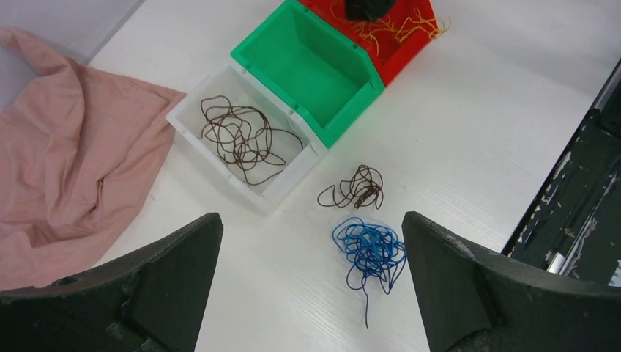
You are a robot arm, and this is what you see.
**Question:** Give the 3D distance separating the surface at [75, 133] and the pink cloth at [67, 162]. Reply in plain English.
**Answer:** That's roughly 0.046 m.

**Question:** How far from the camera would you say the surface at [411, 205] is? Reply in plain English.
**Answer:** I'd say 0.438 m.

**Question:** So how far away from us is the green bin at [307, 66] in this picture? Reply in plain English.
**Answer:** The camera is 0.496 m from the green bin at [307, 66].

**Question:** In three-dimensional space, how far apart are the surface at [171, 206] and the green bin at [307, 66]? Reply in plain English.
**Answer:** About 0.297 m apart.

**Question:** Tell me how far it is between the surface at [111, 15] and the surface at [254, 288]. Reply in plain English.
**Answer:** roughly 0.526 m

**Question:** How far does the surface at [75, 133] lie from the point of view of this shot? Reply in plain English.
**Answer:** It's roughly 0.475 m from the lens.

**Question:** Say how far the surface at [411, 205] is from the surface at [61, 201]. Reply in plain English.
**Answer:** Looks like 0.499 m.

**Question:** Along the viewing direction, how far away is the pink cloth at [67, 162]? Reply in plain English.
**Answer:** It's about 0.464 m away.

